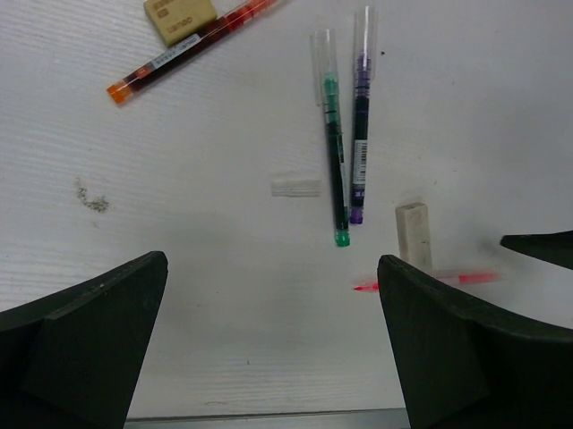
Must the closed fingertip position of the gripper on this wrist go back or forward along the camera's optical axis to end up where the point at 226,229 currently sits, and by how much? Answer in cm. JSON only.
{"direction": "forward", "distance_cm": 7.4}

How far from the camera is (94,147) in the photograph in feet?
0.63

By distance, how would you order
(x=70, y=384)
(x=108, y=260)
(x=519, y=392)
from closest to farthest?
1. (x=519, y=392)
2. (x=70, y=384)
3. (x=108, y=260)

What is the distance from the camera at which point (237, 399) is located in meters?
0.25

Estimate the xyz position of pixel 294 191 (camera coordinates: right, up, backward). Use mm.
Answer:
(7, 19, -233)

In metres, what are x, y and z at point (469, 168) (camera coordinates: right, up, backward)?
(0.147, 0.041, -0.274)

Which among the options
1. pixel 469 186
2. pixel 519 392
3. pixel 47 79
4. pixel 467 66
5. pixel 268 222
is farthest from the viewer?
pixel 469 186

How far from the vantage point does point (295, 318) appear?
0.823ft

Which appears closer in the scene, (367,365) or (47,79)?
(47,79)

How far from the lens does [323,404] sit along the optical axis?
0.896 ft

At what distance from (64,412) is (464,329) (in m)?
0.10

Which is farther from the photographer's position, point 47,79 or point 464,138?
point 464,138

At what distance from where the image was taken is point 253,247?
0.759ft

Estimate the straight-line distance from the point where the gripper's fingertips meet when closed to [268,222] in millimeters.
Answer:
83

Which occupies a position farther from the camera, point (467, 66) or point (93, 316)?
point (467, 66)

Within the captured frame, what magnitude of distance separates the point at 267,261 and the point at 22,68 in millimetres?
172

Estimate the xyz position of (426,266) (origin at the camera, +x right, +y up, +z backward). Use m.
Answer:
(0.110, -0.036, -0.266)

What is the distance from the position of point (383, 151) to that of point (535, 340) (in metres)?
0.20

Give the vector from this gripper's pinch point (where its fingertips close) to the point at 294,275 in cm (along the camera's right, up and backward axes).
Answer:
(1.3, -2.2, -9.5)

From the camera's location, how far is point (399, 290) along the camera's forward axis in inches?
4.76

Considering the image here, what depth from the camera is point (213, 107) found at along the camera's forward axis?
20.7cm

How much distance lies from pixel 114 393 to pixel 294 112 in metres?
0.18

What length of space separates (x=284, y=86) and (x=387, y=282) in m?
0.14

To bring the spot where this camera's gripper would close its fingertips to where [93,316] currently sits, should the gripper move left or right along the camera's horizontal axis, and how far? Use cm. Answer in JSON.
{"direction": "left", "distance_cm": 4.6}

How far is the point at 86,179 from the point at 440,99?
0.793ft

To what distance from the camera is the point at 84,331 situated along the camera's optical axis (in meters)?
0.09

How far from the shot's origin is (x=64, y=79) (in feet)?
0.60
